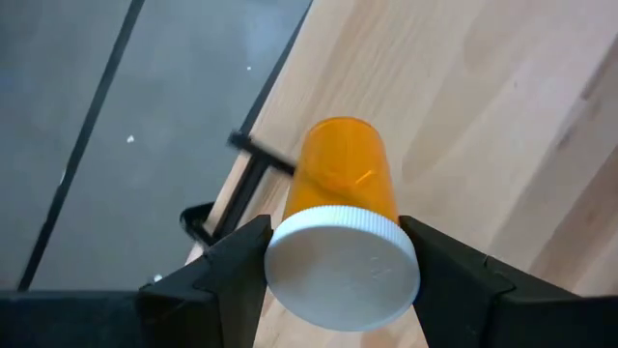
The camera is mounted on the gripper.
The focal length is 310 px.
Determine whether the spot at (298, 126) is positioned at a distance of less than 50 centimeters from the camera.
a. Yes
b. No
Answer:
a.
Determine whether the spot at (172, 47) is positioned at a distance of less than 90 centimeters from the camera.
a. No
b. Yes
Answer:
a.
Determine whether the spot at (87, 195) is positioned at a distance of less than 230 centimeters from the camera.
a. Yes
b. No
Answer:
a.
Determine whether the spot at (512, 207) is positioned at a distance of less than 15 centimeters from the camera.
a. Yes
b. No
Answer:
b.
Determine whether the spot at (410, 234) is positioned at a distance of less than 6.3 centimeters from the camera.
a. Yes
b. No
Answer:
b.
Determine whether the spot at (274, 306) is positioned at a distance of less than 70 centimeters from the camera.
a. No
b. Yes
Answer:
b.
